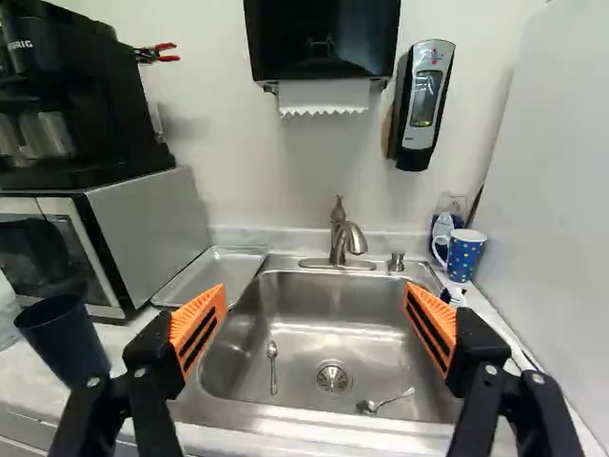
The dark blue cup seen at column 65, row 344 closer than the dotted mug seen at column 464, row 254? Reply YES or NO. YES
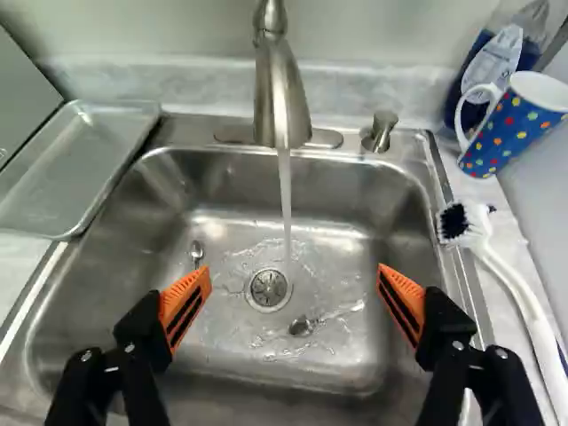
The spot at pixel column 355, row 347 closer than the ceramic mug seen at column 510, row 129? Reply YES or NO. NO
